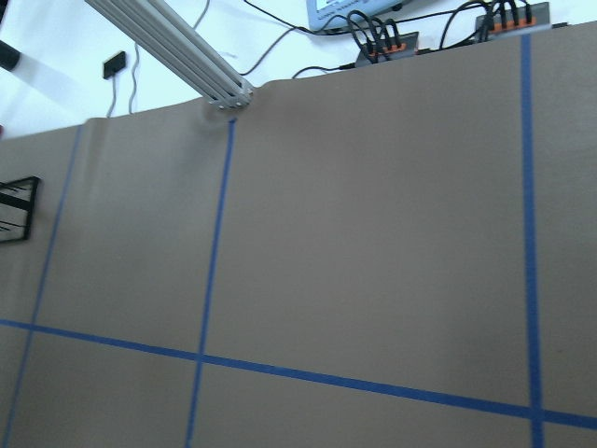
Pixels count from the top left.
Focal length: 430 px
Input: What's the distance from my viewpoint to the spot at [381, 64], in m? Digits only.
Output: 0.575
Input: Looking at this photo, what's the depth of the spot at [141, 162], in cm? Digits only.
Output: 77.0
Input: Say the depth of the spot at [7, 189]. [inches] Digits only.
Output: 38.6
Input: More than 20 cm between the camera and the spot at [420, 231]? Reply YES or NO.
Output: YES
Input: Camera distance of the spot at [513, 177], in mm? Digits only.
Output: 452
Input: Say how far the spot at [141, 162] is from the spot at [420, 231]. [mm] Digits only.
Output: 520
